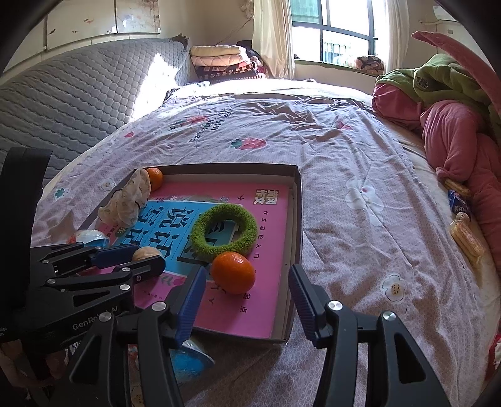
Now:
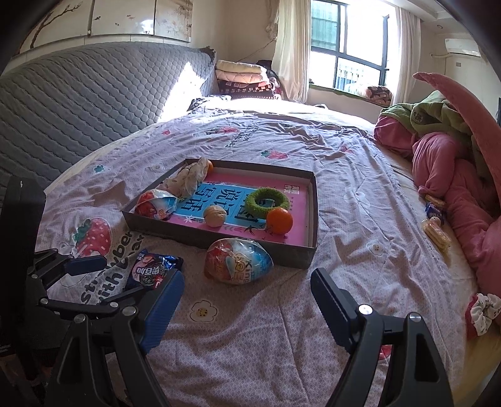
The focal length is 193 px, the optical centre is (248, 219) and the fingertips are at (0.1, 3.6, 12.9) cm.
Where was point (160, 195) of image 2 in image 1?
[84, 240]
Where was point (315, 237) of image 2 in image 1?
[288, 316]
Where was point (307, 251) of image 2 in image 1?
[273, 343]
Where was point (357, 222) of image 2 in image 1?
[368, 245]
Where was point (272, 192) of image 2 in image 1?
[231, 211]
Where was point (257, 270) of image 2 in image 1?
[185, 378]
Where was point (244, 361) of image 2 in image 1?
out of view
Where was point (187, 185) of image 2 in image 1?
[121, 215]
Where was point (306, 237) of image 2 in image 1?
[280, 298]
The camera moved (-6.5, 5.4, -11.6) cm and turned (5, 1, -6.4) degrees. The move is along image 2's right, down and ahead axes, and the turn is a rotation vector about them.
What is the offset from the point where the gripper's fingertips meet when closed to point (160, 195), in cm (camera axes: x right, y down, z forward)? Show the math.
Match in image 1: (84, 240)
Lens distortion: too large to triangulate
Estimated depth ≈ 27.6 cm
Right of the camera ≈ -13.7 cm
Down from the camera ≈ -3.7 cm
From the fingertips = (right, down, depth) − fingertips = (-13.7, -3.7, 27.6) − (0.1, 3.6, 12.9) = (-13.8, -7.3, 14.7) cm
Between the fingers? no
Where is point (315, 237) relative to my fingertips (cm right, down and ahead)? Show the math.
Match in image 1: (288, 316)
Lens distortion: noticeable, but triangulation still works here
Corrected for the turn = (288, 316) rotated by (-5, -1, 6.4) degrees = (274, 342)
Disparity in y = 342 − 237 = 105 px
Pixels from centre = 342 − 219 = 123 px
Depth = (focal length × move down − pixels from centre × move ahead) / disparity = (193 × 5.4 − 123 × (-11.6)) / 105 = (1042.2 − (-1426.8)) / 105 = 2469 / 105 = 23.5 cm
Right of the camera ≈ 8.5 cm
Down from the camera ≈ 2.4 cm
From the fingertips = (right, down, depth) − fingertips = (8.5, 2.4, 23.5) − (0.1, 3.6, 12.9) = (8.4, -1.2, 10.6) cm
Between the fingers? no
